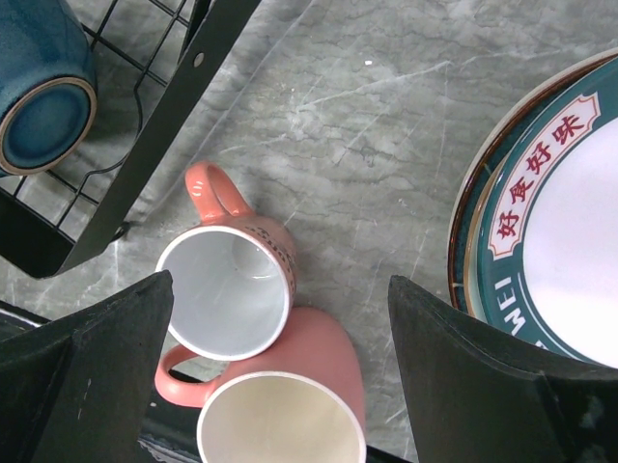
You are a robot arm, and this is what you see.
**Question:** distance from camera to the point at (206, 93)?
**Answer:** 267mm

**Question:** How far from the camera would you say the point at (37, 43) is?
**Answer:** 183mm

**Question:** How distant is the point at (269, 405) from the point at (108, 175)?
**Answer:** 190mm

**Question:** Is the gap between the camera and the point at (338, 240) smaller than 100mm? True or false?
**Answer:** False

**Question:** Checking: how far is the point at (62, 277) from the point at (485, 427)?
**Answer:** 323mm

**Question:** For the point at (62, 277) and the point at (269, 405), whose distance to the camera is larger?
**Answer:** The point at (62, 277)

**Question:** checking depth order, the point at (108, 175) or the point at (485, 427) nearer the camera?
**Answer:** The point at (485, 427)

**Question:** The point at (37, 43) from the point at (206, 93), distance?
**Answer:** 102mm

